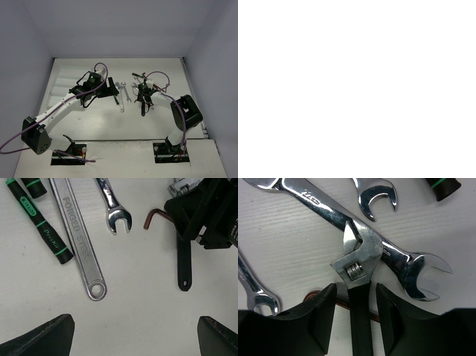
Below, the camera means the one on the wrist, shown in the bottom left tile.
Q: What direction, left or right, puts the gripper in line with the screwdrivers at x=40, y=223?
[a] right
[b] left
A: b
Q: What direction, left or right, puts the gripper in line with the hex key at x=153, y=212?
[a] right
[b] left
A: a
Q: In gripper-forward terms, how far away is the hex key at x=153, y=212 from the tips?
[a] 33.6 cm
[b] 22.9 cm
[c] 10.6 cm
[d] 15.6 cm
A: b
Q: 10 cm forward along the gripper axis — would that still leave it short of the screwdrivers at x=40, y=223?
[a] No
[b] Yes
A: b
